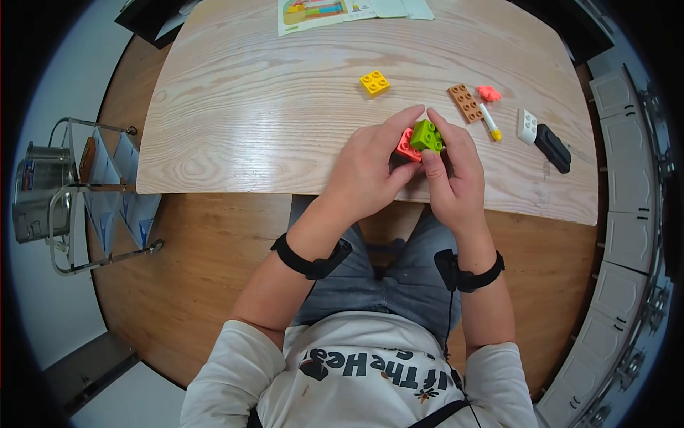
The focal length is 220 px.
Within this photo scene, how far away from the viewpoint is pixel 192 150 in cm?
30.3

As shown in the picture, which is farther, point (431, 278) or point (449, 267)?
point (431, 278)

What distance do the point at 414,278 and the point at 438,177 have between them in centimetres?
29.9

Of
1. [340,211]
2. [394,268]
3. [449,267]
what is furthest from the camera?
[394,268]

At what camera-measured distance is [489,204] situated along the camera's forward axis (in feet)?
0.919

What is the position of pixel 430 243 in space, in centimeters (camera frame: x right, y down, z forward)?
(19.5, 4.0, 47.8)

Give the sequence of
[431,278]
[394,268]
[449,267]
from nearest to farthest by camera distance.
[449,267], [431,278], [394,268]

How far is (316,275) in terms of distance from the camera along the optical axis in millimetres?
292

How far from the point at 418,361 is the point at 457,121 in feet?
1.164

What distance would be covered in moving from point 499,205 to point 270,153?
0.358 meters

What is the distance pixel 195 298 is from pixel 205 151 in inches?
48.92

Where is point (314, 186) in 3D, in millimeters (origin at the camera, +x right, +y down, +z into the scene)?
(-42, -55, 299)

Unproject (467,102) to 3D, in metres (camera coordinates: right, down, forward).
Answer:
(0.183, -0.184, 0.253)

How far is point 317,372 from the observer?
0.225 m

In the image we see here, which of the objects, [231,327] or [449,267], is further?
[449,267]

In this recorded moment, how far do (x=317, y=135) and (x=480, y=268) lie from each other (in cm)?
28.7

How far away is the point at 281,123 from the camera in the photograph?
290mm

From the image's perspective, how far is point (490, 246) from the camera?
0.800 feet

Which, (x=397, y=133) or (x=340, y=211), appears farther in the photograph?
(x=340, y=211)

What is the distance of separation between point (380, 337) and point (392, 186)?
0.762ft

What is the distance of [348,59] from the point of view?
271 mm

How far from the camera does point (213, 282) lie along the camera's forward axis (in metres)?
1.056

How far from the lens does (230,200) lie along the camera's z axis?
1.054 metres
